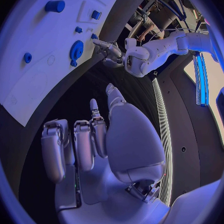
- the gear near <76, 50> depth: 17.1 cm
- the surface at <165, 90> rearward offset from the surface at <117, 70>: 69.6 cm
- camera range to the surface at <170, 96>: 153.5 cm
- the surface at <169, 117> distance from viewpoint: 133.7 cm
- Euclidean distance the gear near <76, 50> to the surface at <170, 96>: 228.6 cm
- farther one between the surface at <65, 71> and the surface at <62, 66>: the surface at <65, 71>
